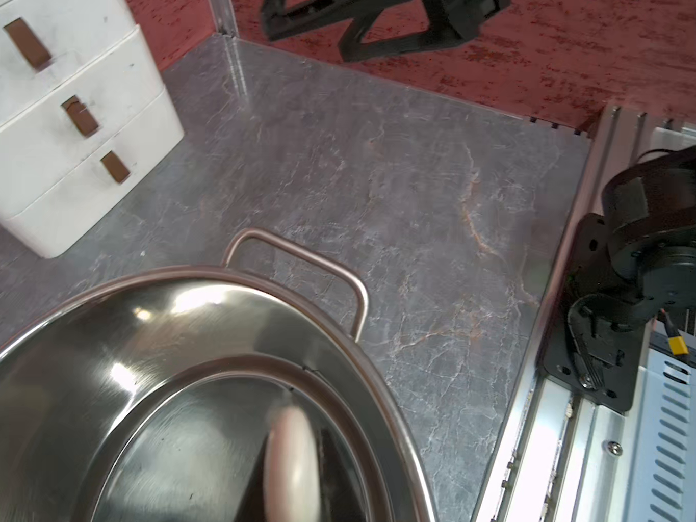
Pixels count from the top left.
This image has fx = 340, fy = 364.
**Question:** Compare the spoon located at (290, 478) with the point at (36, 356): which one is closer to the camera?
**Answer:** spoon located at (290, 478)

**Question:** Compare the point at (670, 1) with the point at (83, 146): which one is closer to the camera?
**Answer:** point at (83, 146)

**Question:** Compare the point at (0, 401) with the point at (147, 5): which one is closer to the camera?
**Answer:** point at (0, 401)

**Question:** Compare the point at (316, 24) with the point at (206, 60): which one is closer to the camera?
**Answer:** point at (316, 24)

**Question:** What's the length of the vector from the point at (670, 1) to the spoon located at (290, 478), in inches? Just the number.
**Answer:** 24.6

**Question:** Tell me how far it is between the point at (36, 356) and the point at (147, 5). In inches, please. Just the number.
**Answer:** 25.8

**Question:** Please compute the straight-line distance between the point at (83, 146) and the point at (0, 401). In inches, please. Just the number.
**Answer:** 12.3

